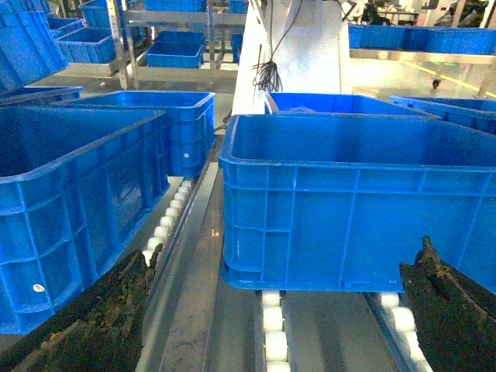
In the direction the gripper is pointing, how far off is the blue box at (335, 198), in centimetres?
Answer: 19.9
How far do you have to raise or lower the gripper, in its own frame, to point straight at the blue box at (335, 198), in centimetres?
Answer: down: 9.8
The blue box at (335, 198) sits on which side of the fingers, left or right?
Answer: right
